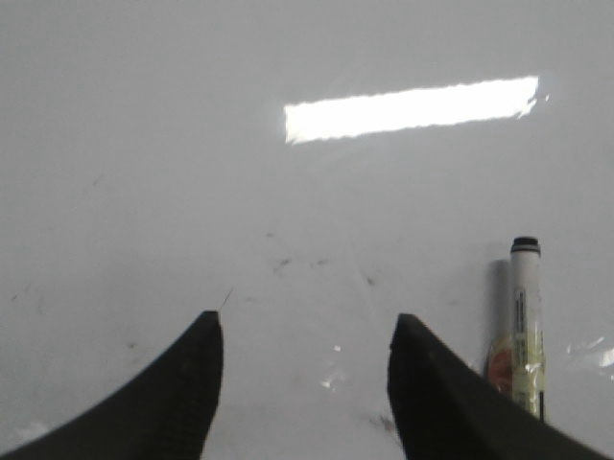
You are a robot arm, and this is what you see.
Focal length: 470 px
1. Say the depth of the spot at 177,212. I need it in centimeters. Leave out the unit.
28.0
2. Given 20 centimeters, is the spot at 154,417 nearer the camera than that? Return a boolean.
True
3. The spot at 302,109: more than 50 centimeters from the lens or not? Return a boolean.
False
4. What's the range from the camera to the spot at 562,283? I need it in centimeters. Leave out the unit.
28.7
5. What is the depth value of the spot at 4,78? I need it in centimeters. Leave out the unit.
29.2
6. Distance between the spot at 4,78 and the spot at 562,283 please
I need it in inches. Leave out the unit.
14.2
